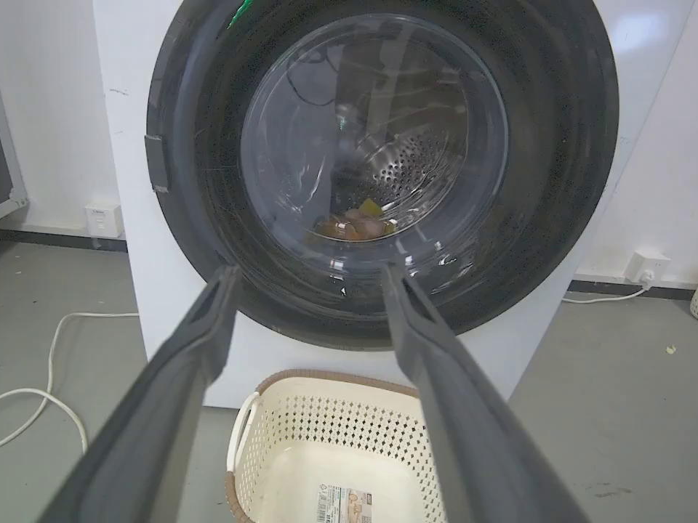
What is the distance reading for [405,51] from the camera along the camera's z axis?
375 millimetres

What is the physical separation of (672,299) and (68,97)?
1.91m

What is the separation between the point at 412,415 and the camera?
0.57m

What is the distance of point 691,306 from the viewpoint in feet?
3.82

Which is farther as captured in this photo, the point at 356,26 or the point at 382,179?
the point at 382,179

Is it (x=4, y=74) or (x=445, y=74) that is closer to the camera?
(x=445, y=74)

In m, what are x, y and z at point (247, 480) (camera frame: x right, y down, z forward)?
(-0.137, 0.298, 0.471)

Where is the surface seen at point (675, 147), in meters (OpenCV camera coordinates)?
(0.872, -0.306, 0.978)

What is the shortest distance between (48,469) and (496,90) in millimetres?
814

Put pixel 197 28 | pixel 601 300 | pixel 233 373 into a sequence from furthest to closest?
pixel 601 300, pixel 233 373, pixel 197 28

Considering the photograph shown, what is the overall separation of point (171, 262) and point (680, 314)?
143.5cm

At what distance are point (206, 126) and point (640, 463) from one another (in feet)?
3.00

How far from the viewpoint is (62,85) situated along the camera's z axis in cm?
82.1

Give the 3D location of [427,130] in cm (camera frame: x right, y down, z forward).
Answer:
(9.5, -15.8, 43.5)

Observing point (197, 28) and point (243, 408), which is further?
point (243, 408)

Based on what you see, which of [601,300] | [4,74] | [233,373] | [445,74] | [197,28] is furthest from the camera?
[601,300]

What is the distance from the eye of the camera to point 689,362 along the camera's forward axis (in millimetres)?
944

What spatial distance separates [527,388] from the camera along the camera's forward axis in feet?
2.63

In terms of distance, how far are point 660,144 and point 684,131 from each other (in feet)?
0.21

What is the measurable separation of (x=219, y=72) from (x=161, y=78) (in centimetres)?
5.8

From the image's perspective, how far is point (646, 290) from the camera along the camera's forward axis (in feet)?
3.91

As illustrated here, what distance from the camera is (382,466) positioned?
1.957 ft

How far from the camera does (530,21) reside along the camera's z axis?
32.7 cm
